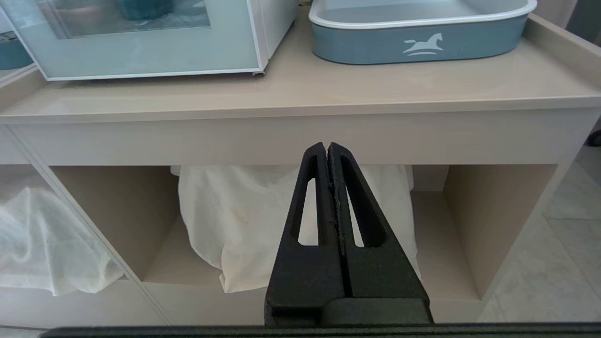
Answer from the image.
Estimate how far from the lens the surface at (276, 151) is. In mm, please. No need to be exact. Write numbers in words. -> Four hundred forty-four millimetres
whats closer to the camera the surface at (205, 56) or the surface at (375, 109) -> The surface at (375, 109)
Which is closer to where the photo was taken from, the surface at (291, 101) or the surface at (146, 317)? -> The surface at (291, 101)
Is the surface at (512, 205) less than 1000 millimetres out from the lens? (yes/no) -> Yes
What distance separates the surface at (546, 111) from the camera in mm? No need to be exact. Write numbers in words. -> Three hundred sixty-six millimetres
